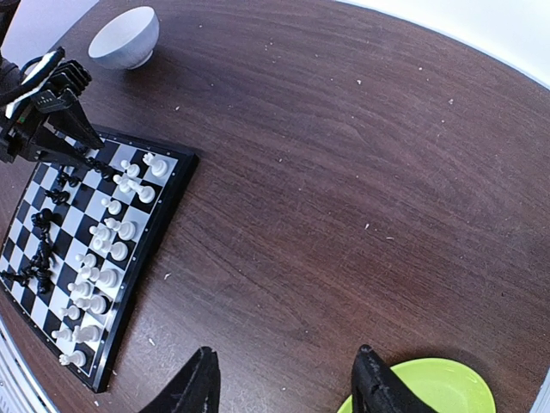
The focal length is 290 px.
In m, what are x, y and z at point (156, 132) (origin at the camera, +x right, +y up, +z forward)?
(-0.151, 0.088, 0.332)

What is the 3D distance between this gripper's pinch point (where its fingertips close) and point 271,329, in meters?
0.153

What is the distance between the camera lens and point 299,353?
22.5 cm

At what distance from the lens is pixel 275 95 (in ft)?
1.058

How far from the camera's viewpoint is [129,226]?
266 mm

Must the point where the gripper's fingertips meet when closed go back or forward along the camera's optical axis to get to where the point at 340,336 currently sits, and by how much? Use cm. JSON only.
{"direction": "forward", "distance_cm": 13.3}

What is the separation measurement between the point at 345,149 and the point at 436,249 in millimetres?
132

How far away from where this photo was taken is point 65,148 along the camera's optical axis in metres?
0.222

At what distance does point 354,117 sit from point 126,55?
1.057 ft

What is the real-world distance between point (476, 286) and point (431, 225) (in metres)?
0.072

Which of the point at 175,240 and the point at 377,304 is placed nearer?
the point at 377,304

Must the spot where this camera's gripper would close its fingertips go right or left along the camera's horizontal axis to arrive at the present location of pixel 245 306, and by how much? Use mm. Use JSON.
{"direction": "left", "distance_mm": 32}

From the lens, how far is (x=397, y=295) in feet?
0.749

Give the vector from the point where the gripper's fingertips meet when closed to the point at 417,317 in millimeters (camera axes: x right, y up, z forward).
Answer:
(117, -42, 127)

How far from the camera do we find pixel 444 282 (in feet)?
0.736

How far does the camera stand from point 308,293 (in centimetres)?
24.2

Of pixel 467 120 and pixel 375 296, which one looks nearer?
pixel 375 296

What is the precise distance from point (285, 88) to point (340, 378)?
30.6 centimetres

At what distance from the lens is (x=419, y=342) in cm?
21.1

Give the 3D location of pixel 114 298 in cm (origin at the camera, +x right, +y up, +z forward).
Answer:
(-16.4, -9.3, 25.0)

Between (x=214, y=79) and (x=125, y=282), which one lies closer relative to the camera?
(x=125, y=282)

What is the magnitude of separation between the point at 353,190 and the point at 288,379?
7.07 inches

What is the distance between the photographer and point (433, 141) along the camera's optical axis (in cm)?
27.2

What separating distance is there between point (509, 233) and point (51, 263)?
1.674 ft

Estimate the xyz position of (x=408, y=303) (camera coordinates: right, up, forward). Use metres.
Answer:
(0.111, -0.085, 0.224)
